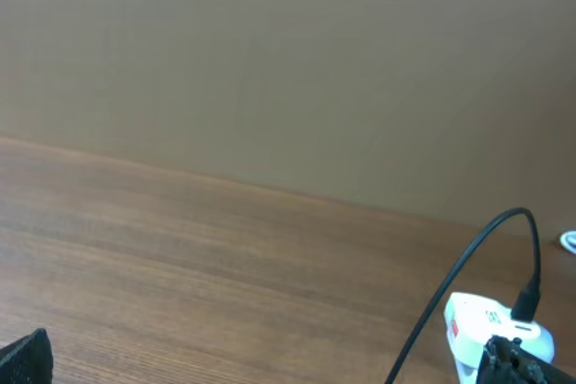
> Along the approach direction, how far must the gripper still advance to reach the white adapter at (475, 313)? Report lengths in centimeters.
20 centimeters
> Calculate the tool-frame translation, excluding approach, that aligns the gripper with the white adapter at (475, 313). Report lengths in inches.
right 6 inches, down 6 inches
